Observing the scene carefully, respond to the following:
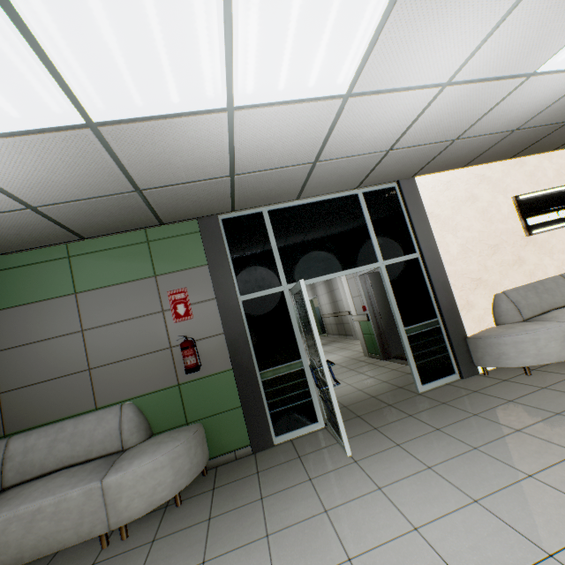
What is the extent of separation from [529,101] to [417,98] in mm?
1719

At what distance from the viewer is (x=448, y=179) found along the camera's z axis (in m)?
4.86

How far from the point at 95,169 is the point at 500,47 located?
354 centimetres

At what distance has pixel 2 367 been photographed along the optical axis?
3434 mm

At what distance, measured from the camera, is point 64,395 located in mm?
3490

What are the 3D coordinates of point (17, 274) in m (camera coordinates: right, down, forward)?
(-3.39, -0.10, 3.62)

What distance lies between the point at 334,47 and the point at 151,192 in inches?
86.7

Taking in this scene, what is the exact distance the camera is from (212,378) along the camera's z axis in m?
3.80

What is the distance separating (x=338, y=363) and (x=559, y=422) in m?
5.18

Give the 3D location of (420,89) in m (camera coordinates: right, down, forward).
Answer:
(1.26, -1.76, 2.57)

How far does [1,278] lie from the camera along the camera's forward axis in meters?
3.58

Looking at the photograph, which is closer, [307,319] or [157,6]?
[157,6]

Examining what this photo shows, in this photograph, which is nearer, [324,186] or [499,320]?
[324,186]

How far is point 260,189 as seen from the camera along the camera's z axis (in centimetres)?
368

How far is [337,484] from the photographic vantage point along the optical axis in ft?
8.63

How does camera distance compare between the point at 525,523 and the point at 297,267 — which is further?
the point at 297,267

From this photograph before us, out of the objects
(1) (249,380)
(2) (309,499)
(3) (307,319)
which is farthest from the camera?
(1) (249,380)

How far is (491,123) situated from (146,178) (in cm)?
417

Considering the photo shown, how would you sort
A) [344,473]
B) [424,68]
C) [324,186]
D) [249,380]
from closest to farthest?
[424,68] → [344,473] → [249,380] → [324,186]

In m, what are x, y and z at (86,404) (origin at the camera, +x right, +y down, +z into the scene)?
(-2.44, 1.52, 3.51)

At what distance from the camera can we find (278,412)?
390 centimetres

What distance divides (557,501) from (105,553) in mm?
3593

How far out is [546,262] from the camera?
492 centimetres
